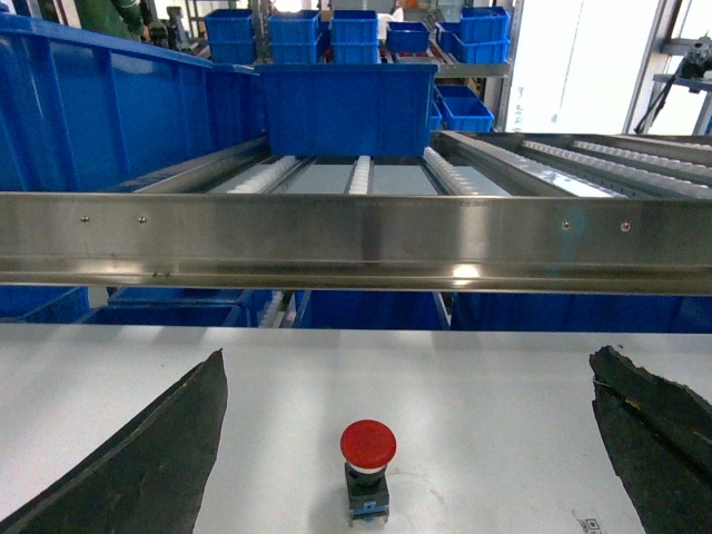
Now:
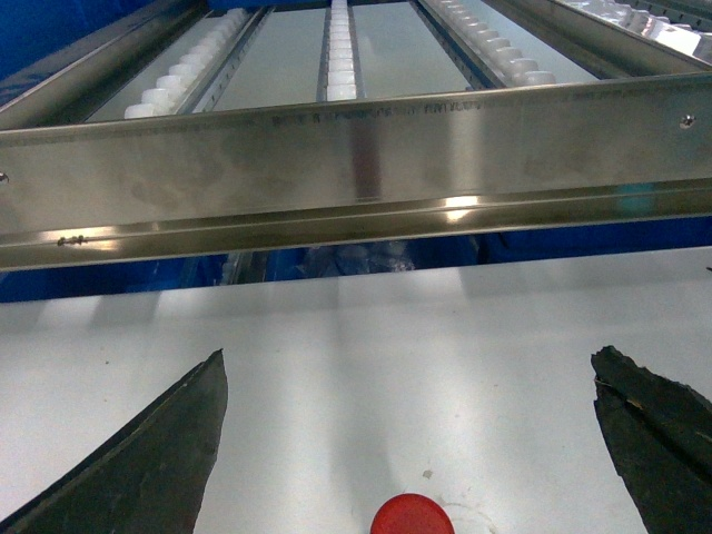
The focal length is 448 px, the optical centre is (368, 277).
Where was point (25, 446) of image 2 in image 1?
[96, 411]
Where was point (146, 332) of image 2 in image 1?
[193, 350]
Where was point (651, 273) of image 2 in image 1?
[576, 345]
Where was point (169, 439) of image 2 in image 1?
on the gripper
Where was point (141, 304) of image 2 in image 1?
[193, 333]
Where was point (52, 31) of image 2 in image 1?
[166, 155]
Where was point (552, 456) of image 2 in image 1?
[483, 451]
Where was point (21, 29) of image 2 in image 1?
[150, 151]
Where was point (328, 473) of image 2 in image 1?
[316, 446]
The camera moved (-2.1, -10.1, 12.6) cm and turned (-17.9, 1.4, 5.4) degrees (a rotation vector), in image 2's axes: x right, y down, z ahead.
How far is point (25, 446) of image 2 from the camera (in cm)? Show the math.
Same point in image 1: (96, 411)
Lens distortion: small
Without the rotation = (96, 411) rotated by (17.9, -1.4, -5.4) degrees = (102, 293)
Disparity in y = 293 - 446 = -153 px
Pixels from centre = 293 - 277 = 16 px
Depth = (focal length × move down - pixels from centre × move ahead) / disparity = (448 × (-10.1) - 16 × 12.6) / (-153) = (-4524.8 - 201.6) / (-153) = -4726.4 / (-153) = 30.9 cm
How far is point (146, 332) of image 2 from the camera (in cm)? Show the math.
Same point in image 1: (193, 350)
Lens distortion: small
Without the rotation = (193, 350) rotated by (17.9, -1.4, -5.4) degrees = (183, 226)
Disparity in y = 226 - 332 = -106 px
Pixels from centre = 226 - 277 = -51 px
Depth = (focal length × move down - pixels from centre × move ahead) / disparity = (448 × (-10.1) - (-51) × 12.6) / (-106) = (-4524.8 - (-642.6)) / (-106) = -3882.2 / (-106) = 36.6 cm
